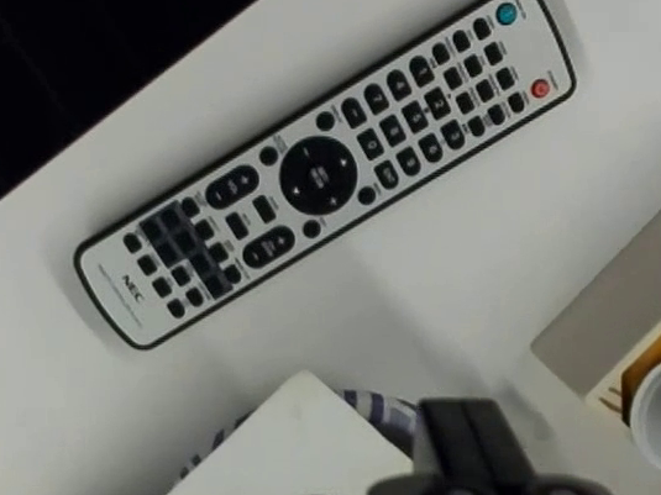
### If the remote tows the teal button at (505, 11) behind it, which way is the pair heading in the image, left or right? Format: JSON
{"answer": "left"}

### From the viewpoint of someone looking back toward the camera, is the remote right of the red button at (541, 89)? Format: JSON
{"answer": "yes"}

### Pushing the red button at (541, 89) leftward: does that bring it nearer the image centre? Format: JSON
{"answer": "yes"}

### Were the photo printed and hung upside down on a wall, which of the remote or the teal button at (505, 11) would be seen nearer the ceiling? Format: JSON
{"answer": "the remote"}

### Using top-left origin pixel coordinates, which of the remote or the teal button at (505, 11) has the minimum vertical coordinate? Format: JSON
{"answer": "the teal button"}

